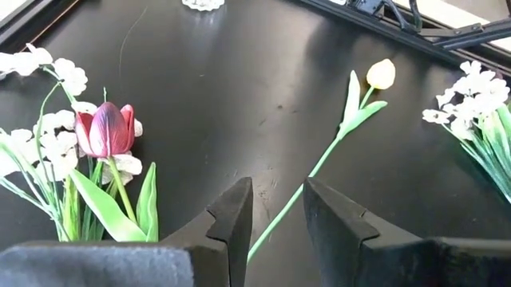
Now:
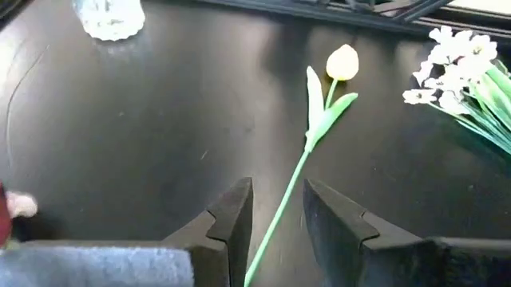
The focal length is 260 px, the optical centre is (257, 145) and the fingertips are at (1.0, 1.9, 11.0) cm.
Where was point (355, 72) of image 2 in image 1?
[390, 84]
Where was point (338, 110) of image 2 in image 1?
[368, 112]
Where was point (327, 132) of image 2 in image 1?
[355, 129]
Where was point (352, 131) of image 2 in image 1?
[375, 132]
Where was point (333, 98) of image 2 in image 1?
[367, 101]
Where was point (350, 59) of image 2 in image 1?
[389, 73]
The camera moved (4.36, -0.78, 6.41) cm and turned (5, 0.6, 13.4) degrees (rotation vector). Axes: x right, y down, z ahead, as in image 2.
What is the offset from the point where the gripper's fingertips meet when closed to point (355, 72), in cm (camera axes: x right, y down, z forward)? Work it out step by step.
Match in image 1: (390, 84)
Lens distortion: small, but there's too little parallax to triangulate reliably
Depth by eye ≈ 29.7 cm
Right of the camera ≈ 11.3 cm
Down from the camera ≈ -8.5 cm
From the fingertips = (right, down, depth) − fingertips = (11.3, -8.5, 29.7) − (1.0, 1.9, 11.0) = (10.3, -10.4, 18.7) cm
Between the fingers? no
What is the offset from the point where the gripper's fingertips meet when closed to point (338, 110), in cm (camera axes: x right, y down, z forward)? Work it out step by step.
Match in image 1: (368, 112)
Lens distortion: small
Corrected for the turn = (368, 112) rotated by (-5, -0.6, -13.4) degrees = (356, 111)
Parallax in x = 356 − 338 = 18 px
Pixels from centre = 356 − 257 = 99 px
Depth = (focal length × move right − pixels from centre × move ahead) ÷ parallax = (260 × 4.36 − 99 × 6.41) ÷ 18 = (1133.6 − 634.59) ÷ 18 = 499.01 ÷ 18 = 27.7 cm
Right of the camera = (x − centre x) × depth ÷ focal length = (338 − 257) × 27.7 ÷ 260 = 8.6 cm
Down from the camera = (y − centre y) × depth ÷ focal length = (110 − 145) × 27.7 ÷ 260 = -3.7 cm
From the fingertips = (right, down, depth) − fingertips = (8.6, -3.7, 27.7) − (1.0, 1.9, 11.0) = (7.6, -5.6, 16.7) cm
Between the fingers? no
